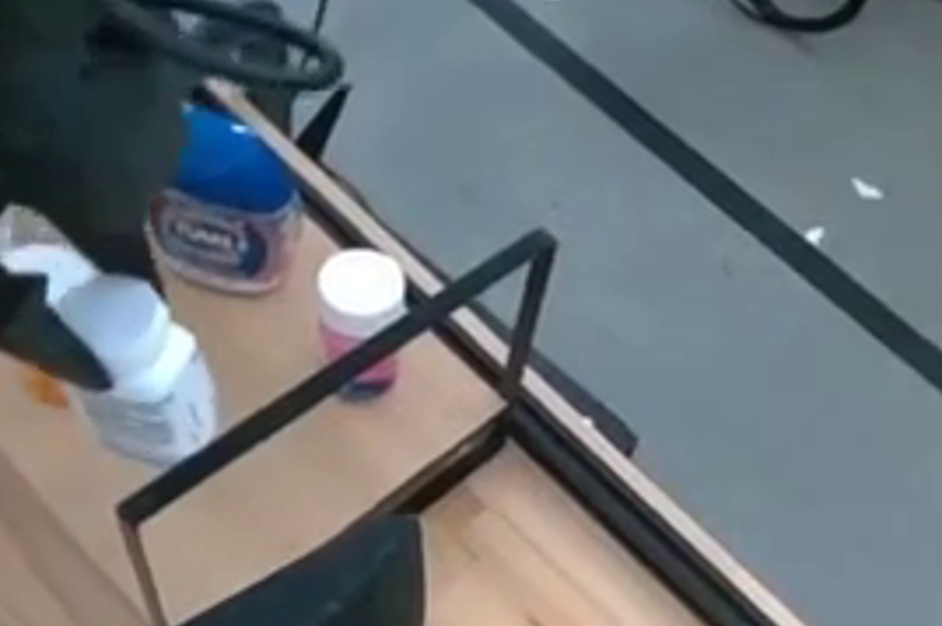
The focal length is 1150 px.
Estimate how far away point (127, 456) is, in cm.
48.7
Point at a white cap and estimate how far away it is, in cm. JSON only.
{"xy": [113, 309], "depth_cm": 43.6}
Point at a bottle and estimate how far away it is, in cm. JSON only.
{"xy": [152, 421], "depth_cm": 45.7}
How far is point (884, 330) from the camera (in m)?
1.911
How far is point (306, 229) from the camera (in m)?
0.626
